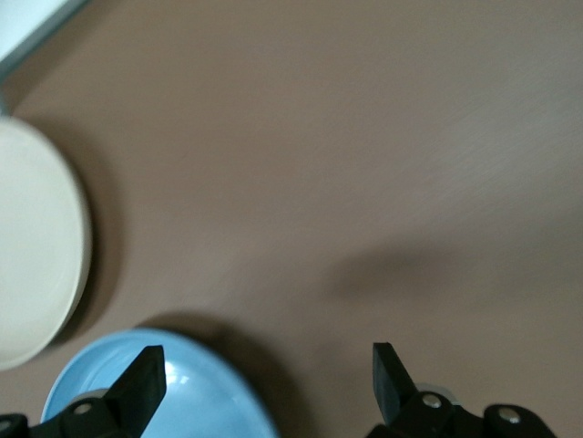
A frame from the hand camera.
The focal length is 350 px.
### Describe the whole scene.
A plain brownish surface fills most of the view, with soft shadows across it. A round off-white item is partly visible at the left edge, a shiny blue round dish sits at the bottom, and a corner of something pale with a grey-blue edge shows at the top left. Two black gripper fingers reach in from the bottom.

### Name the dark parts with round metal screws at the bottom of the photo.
Gripper fingers

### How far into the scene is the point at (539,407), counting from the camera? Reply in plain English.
Relative to the camera, the point at (539,407) sits at a depth of 186 mm.

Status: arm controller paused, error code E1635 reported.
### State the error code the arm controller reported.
E1635

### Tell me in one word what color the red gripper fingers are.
Black

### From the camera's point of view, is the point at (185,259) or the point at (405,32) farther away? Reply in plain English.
Between the point at (405,32) and the point at (185,259), the object deeper in the scene is the point at (185,259).

